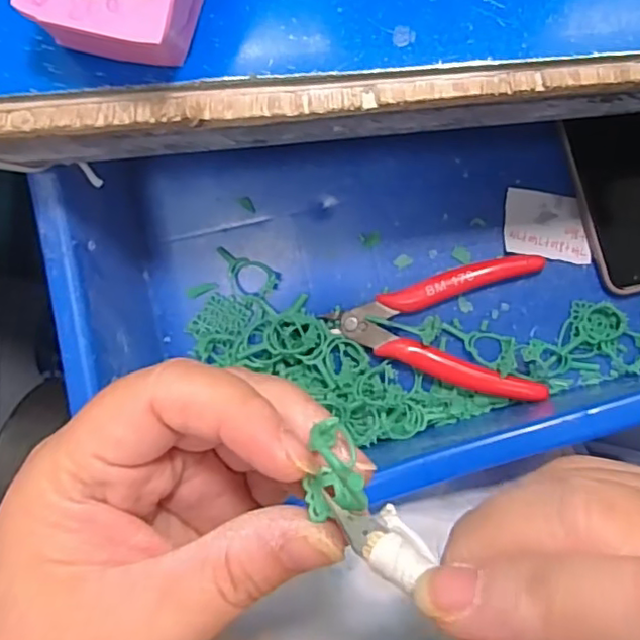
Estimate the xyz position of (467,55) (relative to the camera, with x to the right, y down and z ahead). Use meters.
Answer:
(0.051, -0.093, 0.189)

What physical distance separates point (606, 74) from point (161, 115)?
15.7 cm

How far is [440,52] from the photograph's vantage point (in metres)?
0.19

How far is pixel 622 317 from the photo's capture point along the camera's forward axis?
12.10 inches

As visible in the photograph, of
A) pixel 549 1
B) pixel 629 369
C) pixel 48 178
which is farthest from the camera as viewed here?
pixel 629 369

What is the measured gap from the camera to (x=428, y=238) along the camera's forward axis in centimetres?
32.7

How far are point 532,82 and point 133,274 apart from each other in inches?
8.88

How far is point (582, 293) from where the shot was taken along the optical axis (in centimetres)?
31.9

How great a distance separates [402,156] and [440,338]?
0.341ft

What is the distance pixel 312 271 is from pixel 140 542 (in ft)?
0.63

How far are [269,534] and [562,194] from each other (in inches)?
9.96

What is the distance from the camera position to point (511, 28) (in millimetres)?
187

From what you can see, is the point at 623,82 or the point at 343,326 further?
the point at 343,326

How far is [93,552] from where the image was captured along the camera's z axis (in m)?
0.16

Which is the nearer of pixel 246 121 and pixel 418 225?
pixel 246 121

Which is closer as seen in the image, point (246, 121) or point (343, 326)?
point (246, 121)

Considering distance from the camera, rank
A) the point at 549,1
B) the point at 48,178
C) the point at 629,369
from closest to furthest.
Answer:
the point at 549,1 → the point at 48,178 → the point at 629,369

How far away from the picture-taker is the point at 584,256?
0.32 metres

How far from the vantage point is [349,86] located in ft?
0.65

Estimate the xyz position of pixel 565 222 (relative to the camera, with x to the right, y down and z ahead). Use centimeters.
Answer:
(14.0, -5.7, 31.8)

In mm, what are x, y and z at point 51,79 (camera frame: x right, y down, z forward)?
(-90, -83, 203)

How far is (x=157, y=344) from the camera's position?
34.0 cm

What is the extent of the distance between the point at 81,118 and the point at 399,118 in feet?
0.37
